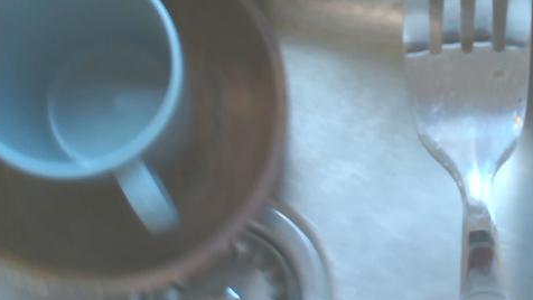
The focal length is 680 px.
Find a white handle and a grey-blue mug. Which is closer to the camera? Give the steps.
White handle: pixel (149, 199), depth: about 27.9 cm
Grey-blue mug: pixel (90, 93), depth: about 34.6 cm
Depths: 27.9 < 34.6
Closer: white handle
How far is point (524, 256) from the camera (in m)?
0.360
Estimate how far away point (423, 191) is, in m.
0.371
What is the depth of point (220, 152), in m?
0.354
